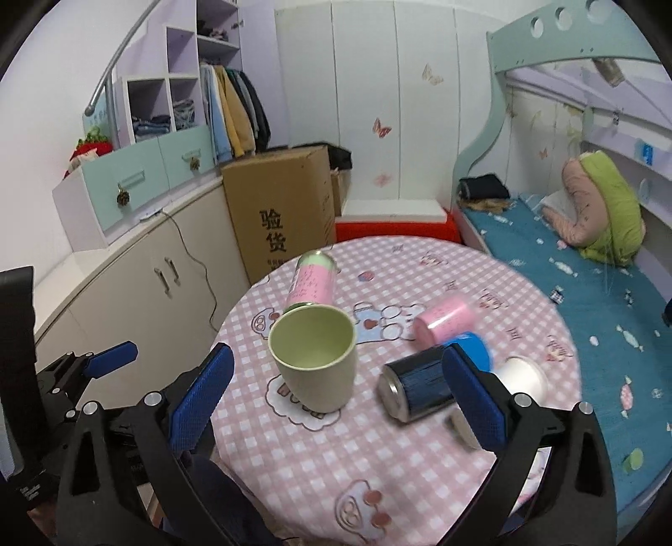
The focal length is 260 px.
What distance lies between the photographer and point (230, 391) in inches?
11.25

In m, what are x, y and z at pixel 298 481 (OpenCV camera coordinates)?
(-0.036, 0.203, 0.191)

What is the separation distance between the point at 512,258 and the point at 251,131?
1450 millimetres

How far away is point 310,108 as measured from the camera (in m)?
1.44

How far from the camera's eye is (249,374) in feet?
1.01

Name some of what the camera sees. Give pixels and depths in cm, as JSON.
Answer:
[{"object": "white cup", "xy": [523, 376], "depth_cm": 18.9}, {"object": "green cup", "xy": [313, 357], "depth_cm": 27.4}, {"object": "dark blue can", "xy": [424, 384], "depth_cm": 21.3}, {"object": "small pink can", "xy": [444, 316], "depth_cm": 28.9}, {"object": "pink-and-green can", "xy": [312, 282], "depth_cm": 35.4}, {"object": "desk", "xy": [420, 482], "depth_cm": 17.8}]

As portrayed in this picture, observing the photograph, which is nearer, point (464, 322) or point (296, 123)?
point (464, 322)

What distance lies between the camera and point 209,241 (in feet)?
3.41

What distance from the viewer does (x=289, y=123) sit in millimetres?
1505

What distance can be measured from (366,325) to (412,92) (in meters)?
1.58

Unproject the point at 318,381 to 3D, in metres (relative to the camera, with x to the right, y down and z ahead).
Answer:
(-0.015, 0.092, 0.206)

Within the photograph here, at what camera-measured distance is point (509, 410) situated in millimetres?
64

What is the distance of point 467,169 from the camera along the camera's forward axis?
1.49 m

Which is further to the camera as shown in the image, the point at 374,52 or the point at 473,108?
the point at 473,108

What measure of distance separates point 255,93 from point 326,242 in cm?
108.9

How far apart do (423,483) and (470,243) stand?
4.473 feet

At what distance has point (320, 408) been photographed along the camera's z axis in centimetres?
24.8

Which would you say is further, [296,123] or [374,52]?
[296,123]
